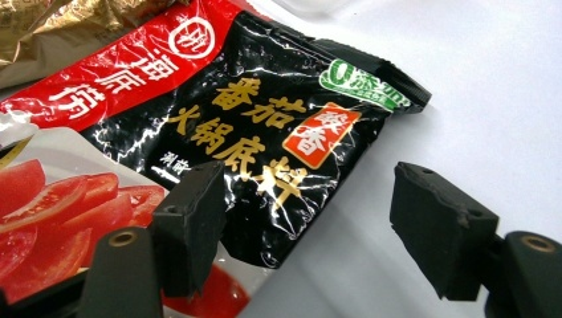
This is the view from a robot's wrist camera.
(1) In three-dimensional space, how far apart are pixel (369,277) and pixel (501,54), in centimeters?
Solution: 16.0
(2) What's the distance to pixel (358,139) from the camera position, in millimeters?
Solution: 115
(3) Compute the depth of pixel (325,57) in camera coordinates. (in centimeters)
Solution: 13.6
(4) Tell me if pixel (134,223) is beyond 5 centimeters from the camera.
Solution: yes
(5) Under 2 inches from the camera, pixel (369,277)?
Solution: no
